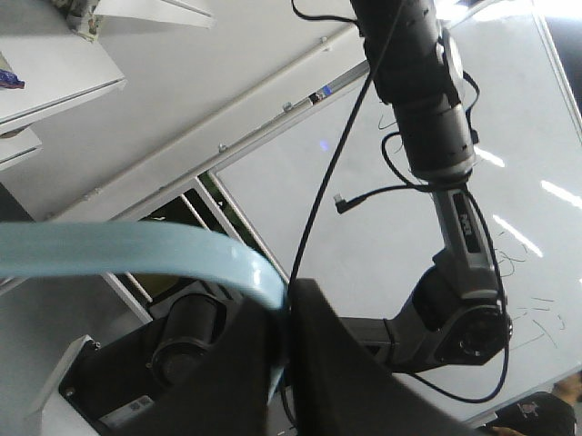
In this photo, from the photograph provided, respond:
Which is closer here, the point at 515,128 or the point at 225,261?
the point at 225,261

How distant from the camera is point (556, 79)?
3.587 feet

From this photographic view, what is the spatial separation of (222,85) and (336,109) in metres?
0.43

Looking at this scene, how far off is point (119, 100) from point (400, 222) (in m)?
0.92

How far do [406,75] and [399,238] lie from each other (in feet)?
2.95

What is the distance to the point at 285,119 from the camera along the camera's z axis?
111.5 centimetres

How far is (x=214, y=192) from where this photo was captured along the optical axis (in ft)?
3.89

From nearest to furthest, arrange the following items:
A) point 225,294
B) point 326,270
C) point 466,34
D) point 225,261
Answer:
point 225,261
point 225,294
point 466,34
point 326,270

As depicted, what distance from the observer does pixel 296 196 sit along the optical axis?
3.903ft

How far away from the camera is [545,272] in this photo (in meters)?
1.25

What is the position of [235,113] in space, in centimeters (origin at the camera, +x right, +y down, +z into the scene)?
(-13.6, -26.2, 140.6)

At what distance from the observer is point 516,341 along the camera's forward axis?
1.31 meters

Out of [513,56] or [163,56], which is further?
[163,56]

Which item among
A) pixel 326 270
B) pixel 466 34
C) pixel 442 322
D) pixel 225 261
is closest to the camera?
pixel 225 261

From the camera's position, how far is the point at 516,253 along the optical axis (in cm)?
123.1

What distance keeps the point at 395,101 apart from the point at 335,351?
1.130 feet

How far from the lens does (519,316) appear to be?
128.9cm

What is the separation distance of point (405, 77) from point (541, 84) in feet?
2.98

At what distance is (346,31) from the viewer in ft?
4.34

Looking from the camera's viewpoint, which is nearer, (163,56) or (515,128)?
(515,128)

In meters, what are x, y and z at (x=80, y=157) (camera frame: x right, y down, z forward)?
(-0.642, -0.127, 1.452)

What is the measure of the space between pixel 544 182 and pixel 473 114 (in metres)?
0.27

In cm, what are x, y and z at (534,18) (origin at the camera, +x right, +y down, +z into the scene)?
(60.1, -42.1, 105.6)
